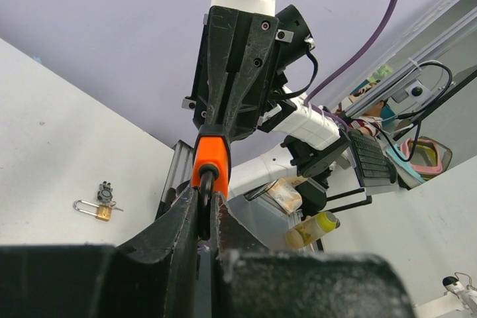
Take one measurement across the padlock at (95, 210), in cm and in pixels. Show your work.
Physical size ≈ 7.5 cm
Edge pixels: (73, 205), (110, 214)
Apparent size = √((110 - 73)² + (214 - 205)²) = 38 px
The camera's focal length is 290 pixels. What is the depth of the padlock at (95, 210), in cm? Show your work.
Depth = focal length · physical size / apparent size = 290 · 7.5 / 38 = 57.2 cm
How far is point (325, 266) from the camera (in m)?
0.03
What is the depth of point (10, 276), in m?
0.03
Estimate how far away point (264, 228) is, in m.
0.94
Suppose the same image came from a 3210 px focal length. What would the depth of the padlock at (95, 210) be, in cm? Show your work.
Depth = focal length · physical size / apparent size = 3210 · 7.5 / 38 = 633.6 cm
